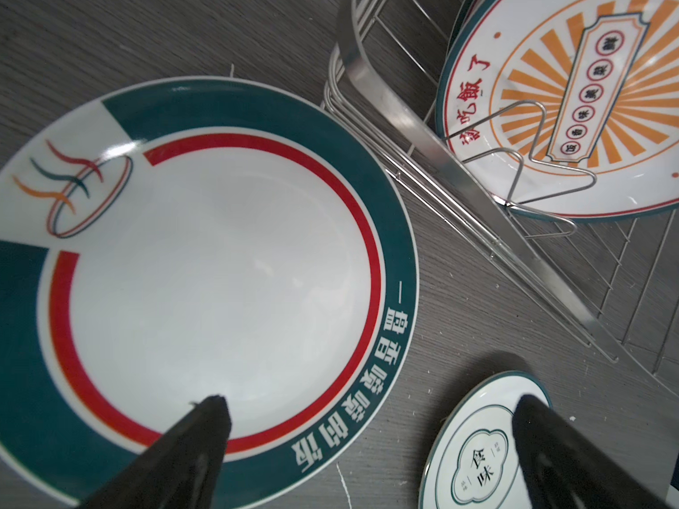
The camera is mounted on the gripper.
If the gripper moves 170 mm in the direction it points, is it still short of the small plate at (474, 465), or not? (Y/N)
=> N
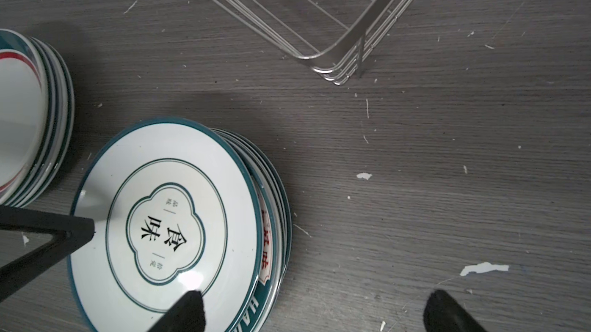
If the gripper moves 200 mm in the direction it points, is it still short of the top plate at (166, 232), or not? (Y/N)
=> N
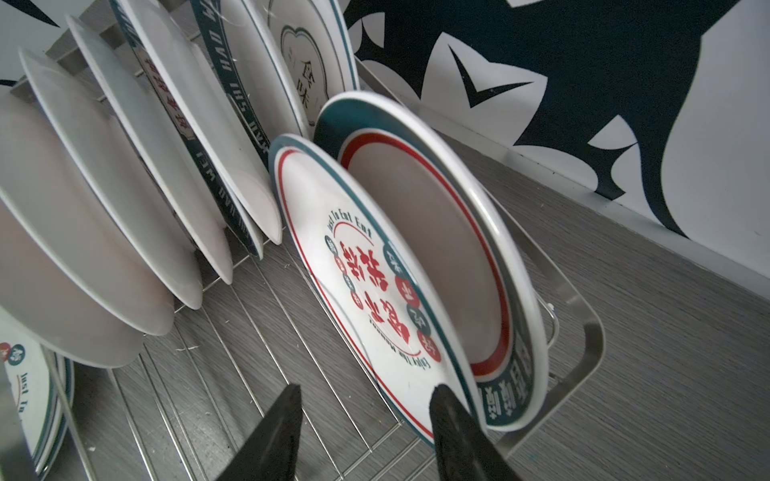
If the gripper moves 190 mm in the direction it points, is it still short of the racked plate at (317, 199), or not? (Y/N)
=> N
